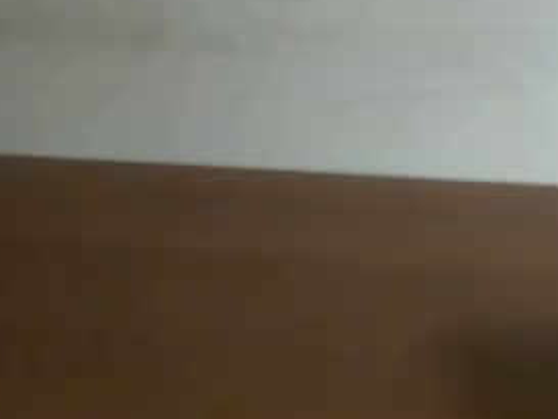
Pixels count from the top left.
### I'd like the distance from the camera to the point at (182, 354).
40.6 cm.

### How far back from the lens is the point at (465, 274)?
48.7 cm.

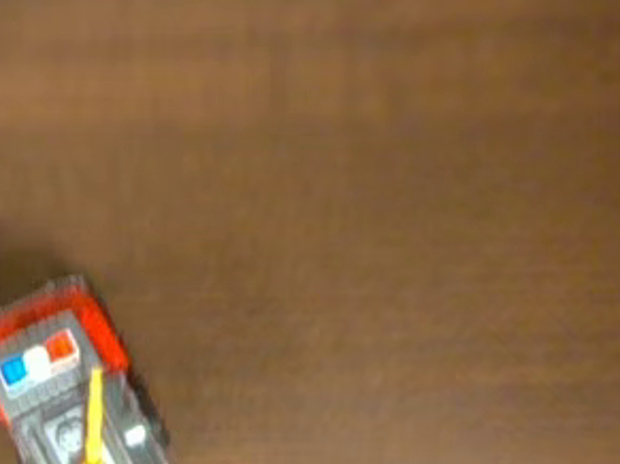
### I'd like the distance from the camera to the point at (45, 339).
24.7 cm.

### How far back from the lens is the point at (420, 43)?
39.3 cm.

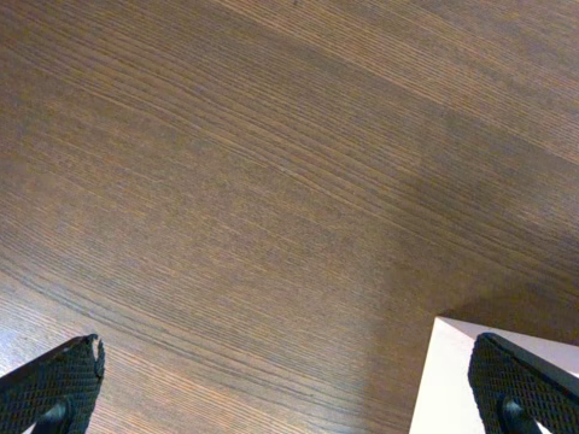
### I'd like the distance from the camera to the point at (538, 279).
31.2 cm.

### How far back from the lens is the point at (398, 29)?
31.6 cm.

